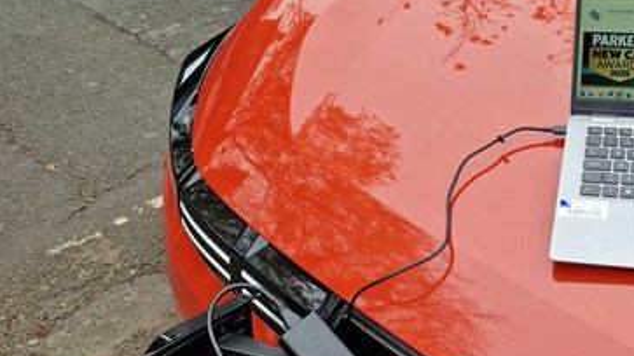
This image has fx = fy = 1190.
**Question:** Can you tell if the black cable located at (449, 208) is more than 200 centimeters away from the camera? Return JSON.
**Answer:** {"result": false}

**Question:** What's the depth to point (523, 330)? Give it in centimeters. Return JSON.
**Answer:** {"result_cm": 107.2}

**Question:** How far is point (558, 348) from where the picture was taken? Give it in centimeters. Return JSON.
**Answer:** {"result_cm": 105.6}

